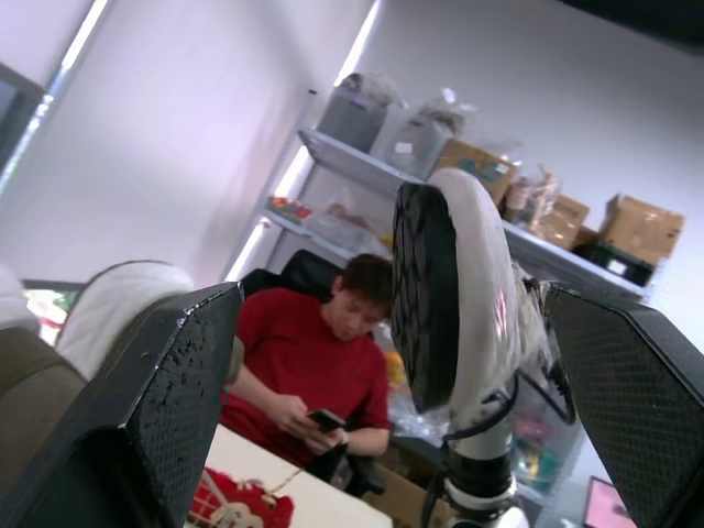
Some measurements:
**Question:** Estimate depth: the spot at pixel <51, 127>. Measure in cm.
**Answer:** Approximately 96.7 cm

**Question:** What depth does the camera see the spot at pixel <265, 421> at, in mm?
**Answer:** Approximately 1037 mm

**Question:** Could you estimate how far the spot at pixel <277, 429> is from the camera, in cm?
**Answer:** Approximately 104.0 cm

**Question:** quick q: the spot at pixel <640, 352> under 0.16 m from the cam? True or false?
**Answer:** True

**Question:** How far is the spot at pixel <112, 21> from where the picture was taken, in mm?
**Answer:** Approximately 1003 mm

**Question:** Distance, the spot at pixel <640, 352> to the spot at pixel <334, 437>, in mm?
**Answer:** Approximately 1033 mm

